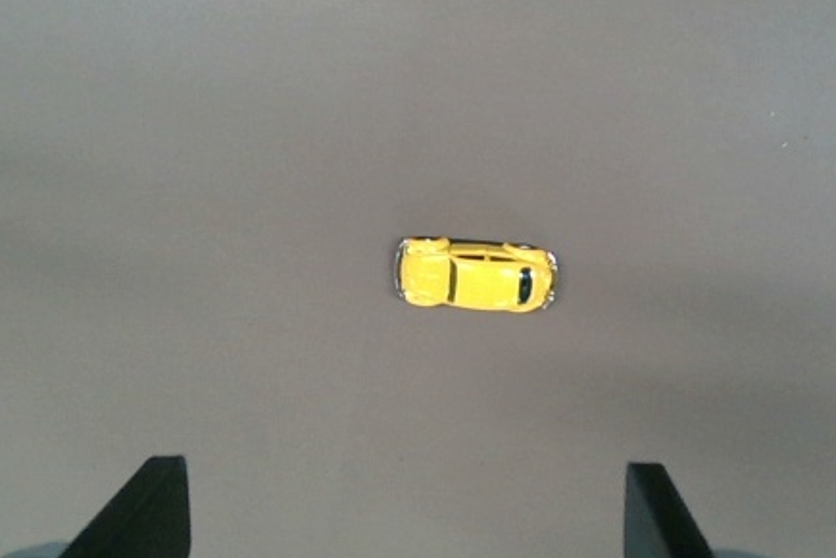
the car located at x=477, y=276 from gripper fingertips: 34 centimeters.
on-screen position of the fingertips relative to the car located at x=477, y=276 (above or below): Below.
